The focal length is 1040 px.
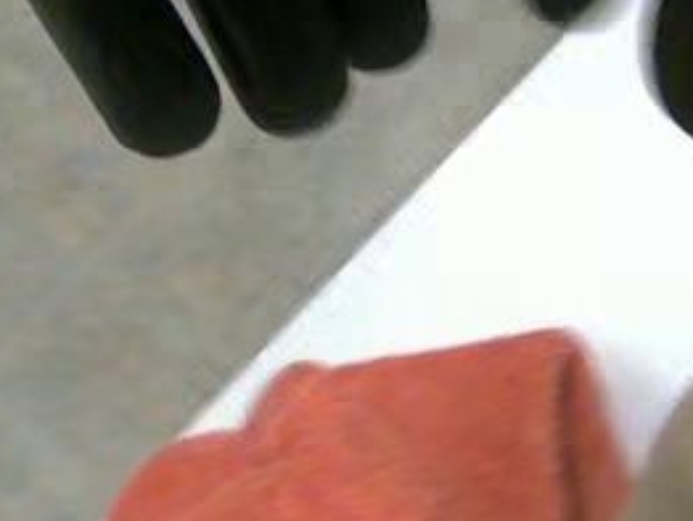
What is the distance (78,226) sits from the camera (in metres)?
0.64

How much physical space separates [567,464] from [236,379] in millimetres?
368

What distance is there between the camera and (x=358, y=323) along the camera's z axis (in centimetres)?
61.9

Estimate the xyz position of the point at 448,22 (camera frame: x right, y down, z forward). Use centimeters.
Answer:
(6.6, -15.5, 66.3)

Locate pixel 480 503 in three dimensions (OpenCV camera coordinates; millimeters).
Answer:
(44, 79, 345)

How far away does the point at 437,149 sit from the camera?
685 mm

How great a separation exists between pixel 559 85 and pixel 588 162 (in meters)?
0.10

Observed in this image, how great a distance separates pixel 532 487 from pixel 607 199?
0.21 meters

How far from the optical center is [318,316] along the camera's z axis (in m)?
0.67

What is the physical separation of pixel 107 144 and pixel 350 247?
0.17 m

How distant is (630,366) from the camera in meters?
0.41

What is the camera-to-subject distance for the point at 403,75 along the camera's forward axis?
0.67 m

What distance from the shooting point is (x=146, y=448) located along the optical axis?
2.281 ft

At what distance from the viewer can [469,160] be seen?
0.66 m

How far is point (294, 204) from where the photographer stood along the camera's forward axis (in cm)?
67.1

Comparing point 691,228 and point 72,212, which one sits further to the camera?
point 72,212

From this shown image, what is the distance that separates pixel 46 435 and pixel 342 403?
0.37m

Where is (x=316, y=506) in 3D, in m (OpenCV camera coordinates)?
(-0.009, 0.077, 0.338)

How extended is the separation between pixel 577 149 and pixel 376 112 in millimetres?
150
